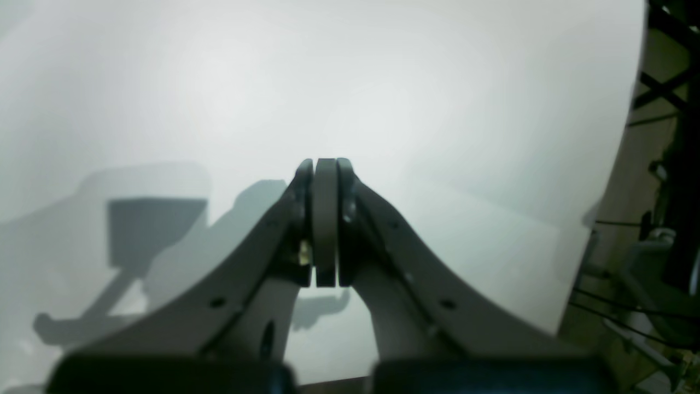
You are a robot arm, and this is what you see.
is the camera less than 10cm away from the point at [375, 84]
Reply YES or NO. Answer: NO
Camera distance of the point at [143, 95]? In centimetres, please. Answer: about 13.4cm
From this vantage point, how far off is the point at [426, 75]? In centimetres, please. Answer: about 19.9cm
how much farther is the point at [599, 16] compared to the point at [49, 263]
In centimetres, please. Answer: about 13.4cm
